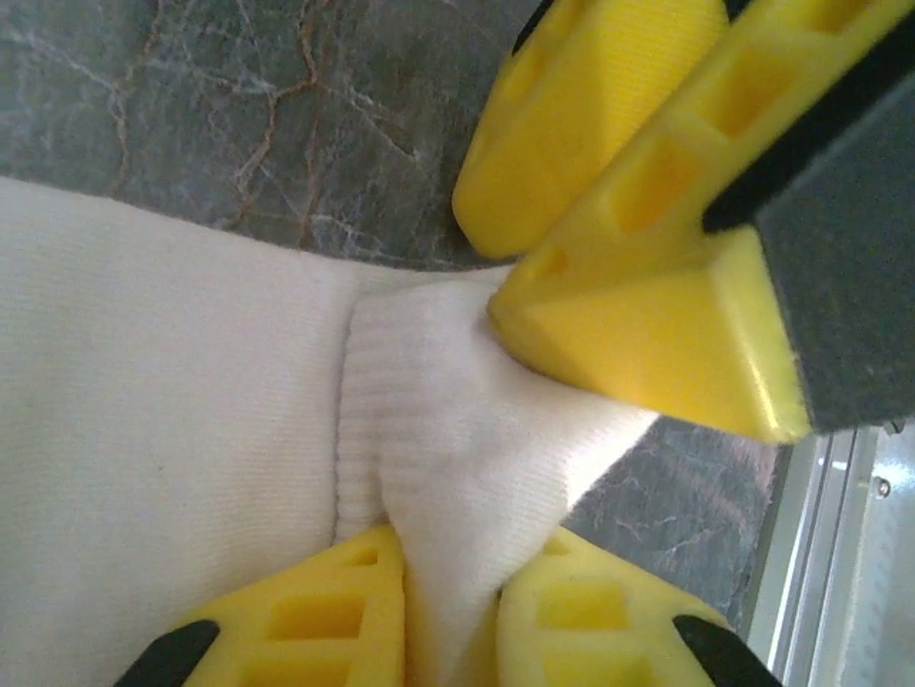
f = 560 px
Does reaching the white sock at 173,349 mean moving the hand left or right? Looks like left.
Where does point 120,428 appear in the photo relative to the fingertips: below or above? In the photo, point 120,428 is above the fingertips.
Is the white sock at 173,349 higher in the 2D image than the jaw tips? Yes.
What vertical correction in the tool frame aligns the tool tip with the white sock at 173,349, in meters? About 0.035 m up.
